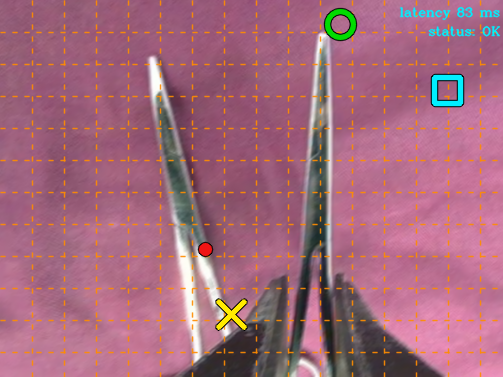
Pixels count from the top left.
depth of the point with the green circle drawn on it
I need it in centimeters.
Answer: approx. 13.6 centimetres
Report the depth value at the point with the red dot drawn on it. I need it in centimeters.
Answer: approx. 15.3 centimetres
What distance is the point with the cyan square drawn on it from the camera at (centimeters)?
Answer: approx. 14.6 centimetres
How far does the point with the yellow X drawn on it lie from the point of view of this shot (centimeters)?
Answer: approx. 16.1 centimetres
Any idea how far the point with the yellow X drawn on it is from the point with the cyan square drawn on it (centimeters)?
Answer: approx. 9.0 centimetres
